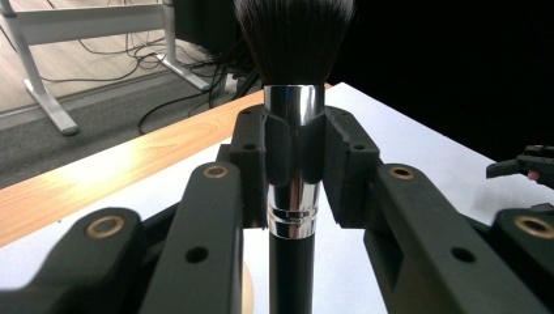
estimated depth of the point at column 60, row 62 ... 172.1 cm.
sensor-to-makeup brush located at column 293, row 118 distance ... 9.8 cm.
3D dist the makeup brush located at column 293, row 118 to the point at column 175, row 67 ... 197.5 cm.
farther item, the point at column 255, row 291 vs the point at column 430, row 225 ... The point at column 255, row 291.
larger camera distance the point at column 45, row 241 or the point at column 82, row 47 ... The point at column 82, row 47.
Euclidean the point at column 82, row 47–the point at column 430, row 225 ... 242.0 cm.
